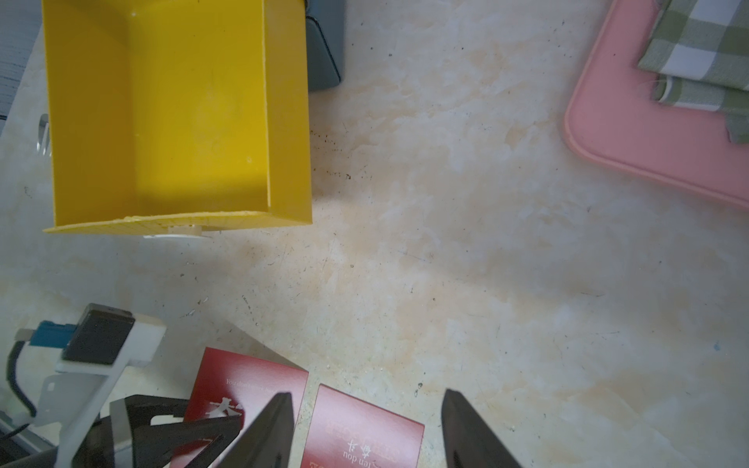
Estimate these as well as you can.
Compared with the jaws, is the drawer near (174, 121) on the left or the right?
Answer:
Should be left.
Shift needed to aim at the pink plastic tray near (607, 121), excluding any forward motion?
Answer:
190 millimetres right and 79 millimetres up to line up with the pink plastic tray near (607, 121).
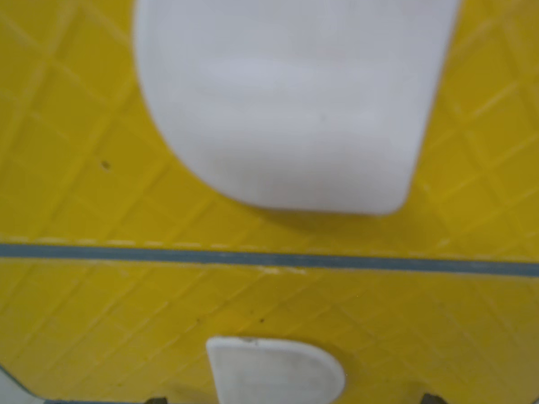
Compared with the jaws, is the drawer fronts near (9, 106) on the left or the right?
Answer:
Should be left.
